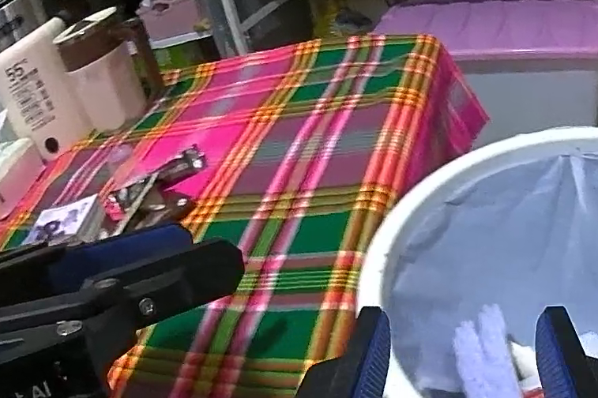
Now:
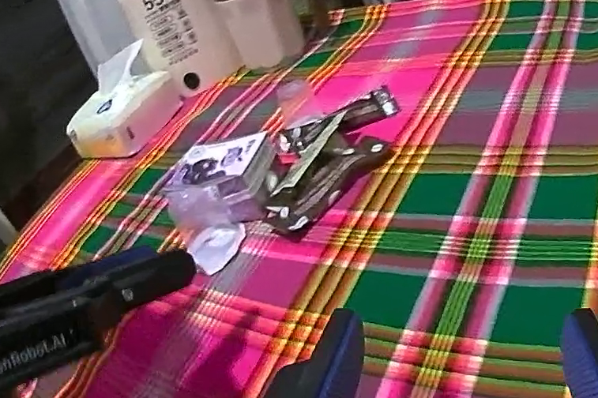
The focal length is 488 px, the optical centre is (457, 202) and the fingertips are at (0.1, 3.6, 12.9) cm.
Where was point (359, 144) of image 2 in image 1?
[170, 200]
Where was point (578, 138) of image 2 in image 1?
[342, 179]
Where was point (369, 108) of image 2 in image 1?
[181, 166]
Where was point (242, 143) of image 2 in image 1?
[79, 205]
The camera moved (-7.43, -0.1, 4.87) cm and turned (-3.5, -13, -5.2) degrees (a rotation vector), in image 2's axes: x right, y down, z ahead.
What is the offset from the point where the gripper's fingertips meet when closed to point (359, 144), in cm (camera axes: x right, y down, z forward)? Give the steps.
Match in image 1: (170, 200)
Lens distortion: too large to triangulate
Depth ≈ 31.8 cm
Right of the camera ≈ -6.6 cm
Down from the camera ≈ -3.8 cm
From the fingertips = (right, down, depth) - fingertips = (-6.6, -3.8, 31.8) - (0.1, 3.6, 12.9) = (-6.7, -7.4, 18.9) cm
Between the fingers? no
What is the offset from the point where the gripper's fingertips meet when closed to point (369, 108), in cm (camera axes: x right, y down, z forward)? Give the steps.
Match in image 1: (181, 166)
Lens distortion: too large to triangulate
Depth ≈ 35.1 cm
Right of the camera ≈ -6.5 cm
Down from the camera ≈ -6.9 cm
From the fingertips = (right, down, depth) - fingertips = (-6.5, -6.9, 35.1) - (0.1, 3.6, 12.9) = (-6.6, -10.5, 22.2) cm
Between the fingers? no
